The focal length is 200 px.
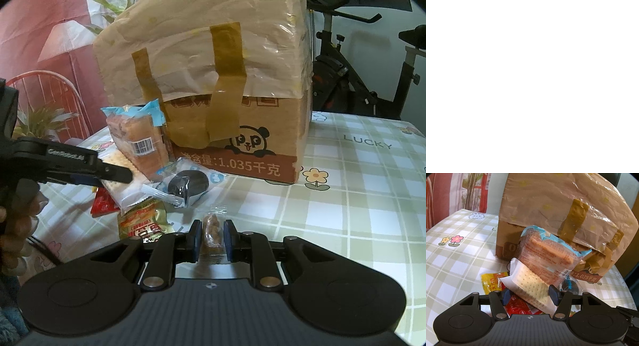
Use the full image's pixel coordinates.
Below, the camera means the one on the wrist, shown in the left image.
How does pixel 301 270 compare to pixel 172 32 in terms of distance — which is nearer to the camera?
pixel 301 270

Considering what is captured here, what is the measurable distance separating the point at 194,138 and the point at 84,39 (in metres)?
0.641

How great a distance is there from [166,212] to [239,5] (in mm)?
211

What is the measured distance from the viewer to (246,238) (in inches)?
3.65

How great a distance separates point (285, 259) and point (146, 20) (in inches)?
9.51

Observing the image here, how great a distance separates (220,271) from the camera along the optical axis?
0.136m

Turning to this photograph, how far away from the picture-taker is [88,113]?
22.15 inches

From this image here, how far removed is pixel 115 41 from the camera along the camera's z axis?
0.629 feet

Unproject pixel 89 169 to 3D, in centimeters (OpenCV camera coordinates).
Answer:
(-11.3, -0.6, 16.0)

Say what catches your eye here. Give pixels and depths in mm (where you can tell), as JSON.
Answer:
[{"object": "cardboard box", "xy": [234, 148], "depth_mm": 211}, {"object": "tabletop", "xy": [346, 192], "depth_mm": 174}, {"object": "small clear-wrapped brown snack", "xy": [211, 234]}]

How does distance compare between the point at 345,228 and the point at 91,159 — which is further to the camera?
the point at 91,159

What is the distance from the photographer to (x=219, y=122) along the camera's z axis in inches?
6.75

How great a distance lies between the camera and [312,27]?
111.1 centimetres

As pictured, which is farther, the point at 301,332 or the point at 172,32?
the point at 172,32

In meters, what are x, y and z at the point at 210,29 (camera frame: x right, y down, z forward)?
(-0.001, -0.130, 0.142)

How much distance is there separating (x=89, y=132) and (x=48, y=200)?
0.385m

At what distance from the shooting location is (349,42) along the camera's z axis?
0.878 metres

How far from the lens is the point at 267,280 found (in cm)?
5.6
